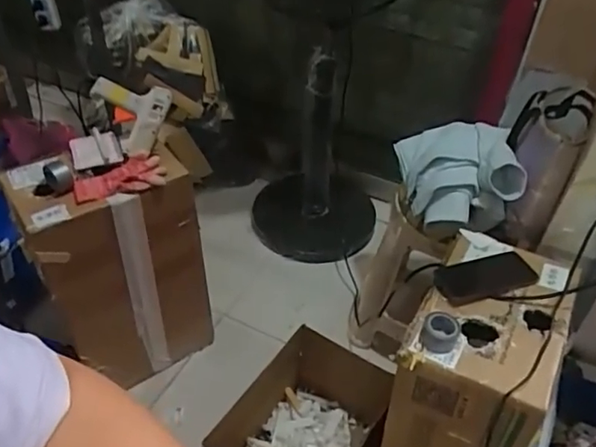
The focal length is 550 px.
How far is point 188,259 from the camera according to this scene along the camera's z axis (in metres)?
1.305

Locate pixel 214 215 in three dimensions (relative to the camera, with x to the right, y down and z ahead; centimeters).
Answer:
(-29.5, -2.8, 195.0)

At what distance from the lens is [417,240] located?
4.092ft

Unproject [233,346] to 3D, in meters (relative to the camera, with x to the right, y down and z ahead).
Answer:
(-0.178, 0.340, 1.530)

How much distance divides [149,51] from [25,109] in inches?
22.60

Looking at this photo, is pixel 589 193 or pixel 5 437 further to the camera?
pixel 589 193

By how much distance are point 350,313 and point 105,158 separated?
783 mm

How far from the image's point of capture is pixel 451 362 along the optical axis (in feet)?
2.704

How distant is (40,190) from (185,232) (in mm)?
305

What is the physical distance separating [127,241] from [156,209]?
87mm

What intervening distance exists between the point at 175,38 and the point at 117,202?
3.131ft

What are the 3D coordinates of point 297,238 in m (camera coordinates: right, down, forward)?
(-0.002, 0.047, 1.795)

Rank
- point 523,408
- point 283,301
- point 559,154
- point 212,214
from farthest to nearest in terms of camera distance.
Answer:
point 212,214 > point 283,301 > point 559,154 > point 523,408

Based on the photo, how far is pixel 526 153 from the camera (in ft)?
3.713

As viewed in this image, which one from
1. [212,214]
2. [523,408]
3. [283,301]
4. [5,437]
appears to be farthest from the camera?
[212,214]

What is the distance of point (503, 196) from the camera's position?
1.126 m

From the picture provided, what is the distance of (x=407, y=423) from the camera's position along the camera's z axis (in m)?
0.907

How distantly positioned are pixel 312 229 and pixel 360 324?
44.9cm

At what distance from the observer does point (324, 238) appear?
1779mm

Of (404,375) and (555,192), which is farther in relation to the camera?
(555,192)

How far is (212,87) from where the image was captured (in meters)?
1.907

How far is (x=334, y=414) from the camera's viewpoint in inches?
51.03

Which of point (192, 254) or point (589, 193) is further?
point (192, 254)
